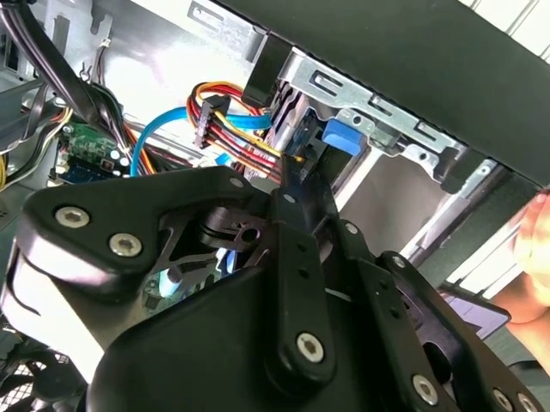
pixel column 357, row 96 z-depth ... 12.6 cm
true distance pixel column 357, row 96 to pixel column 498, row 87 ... 5.0 cm
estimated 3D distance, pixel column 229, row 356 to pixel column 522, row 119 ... 13.5 cm
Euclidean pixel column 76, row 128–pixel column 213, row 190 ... 24.7 cm
